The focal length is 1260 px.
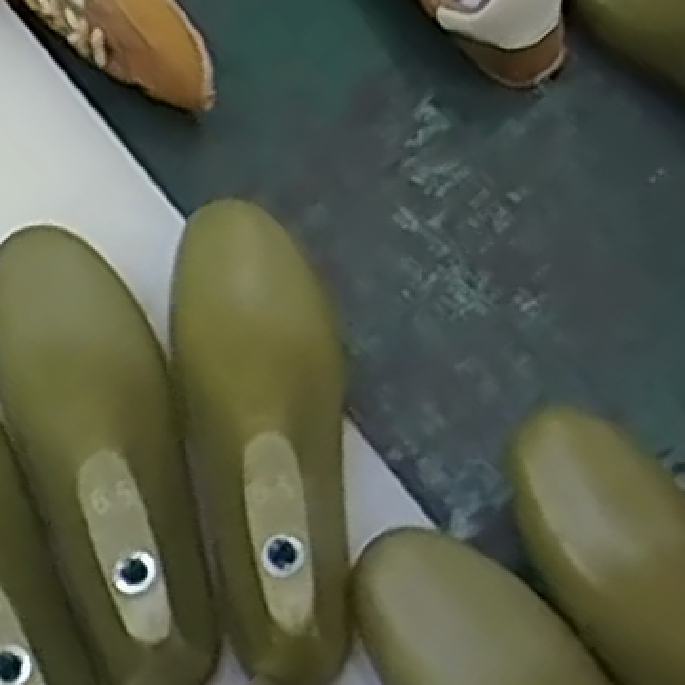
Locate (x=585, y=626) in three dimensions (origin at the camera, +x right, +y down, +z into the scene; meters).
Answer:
(0.104, 0.121, 0.571)

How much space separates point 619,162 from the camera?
0.772 meters

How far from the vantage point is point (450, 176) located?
75.4 centimetres

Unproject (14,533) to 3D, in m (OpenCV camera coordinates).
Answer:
(-0.148, 0.086, 0.574)

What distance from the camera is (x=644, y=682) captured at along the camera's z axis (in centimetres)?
55.4

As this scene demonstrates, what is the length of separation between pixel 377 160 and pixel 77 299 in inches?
9.44

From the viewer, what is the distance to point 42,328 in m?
0.588

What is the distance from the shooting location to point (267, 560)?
0.512 m

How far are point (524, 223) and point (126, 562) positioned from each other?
1.106 ft

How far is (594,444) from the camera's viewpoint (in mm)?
596

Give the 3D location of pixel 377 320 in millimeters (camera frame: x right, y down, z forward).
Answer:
(19, -13, 709)

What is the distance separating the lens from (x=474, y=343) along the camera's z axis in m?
0.701

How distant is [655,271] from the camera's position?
74.8 cm

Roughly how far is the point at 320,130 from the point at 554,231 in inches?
6.12

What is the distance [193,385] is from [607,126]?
0.338 metres

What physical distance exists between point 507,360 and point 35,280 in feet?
0.835

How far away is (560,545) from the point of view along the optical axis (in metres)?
0.579
